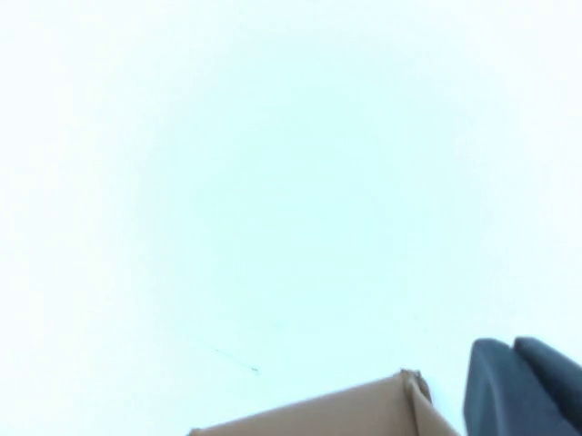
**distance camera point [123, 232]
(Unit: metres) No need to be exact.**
Approximately 0.64 m.

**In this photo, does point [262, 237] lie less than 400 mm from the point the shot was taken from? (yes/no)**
no

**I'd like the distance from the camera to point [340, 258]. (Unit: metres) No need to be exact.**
I'd estimate 0.60 m.

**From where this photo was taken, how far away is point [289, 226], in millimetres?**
Point [289, 226] sits about 606 mm away.

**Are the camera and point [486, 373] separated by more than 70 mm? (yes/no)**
yes

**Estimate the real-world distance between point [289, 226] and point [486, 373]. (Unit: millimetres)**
approx 504 mm

